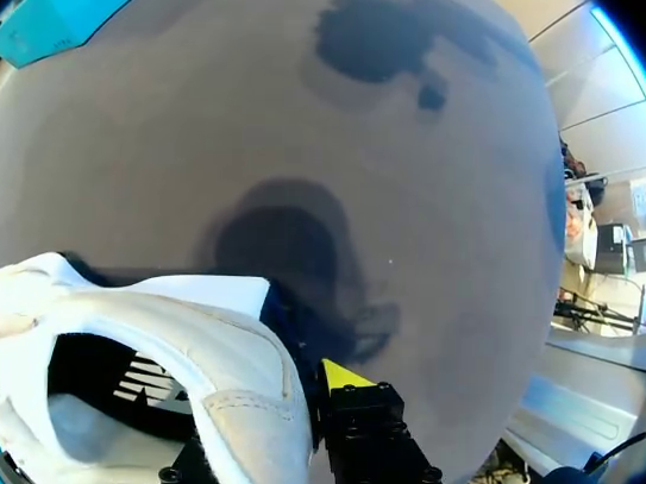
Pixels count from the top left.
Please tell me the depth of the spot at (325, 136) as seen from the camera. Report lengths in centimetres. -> 15.6 centimetres
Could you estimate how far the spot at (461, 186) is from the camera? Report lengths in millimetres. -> 174 millimetres
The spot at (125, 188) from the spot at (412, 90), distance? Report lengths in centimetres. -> 23.0 centimetres
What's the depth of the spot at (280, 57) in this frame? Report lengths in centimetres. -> 15.7 centimetres
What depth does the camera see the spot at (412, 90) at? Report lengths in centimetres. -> 17.5 centimetres
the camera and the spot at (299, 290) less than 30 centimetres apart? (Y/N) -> Y
